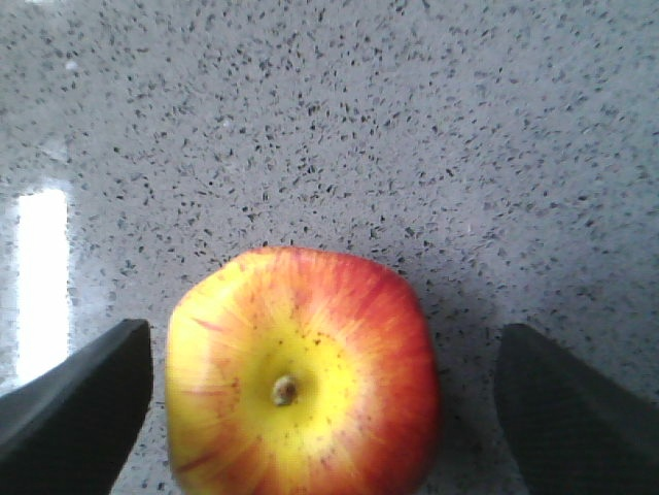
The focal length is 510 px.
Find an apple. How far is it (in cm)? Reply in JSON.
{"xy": [303, 384], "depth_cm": 10.9}
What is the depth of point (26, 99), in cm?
18.6
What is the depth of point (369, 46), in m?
0.190
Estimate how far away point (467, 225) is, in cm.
17.7
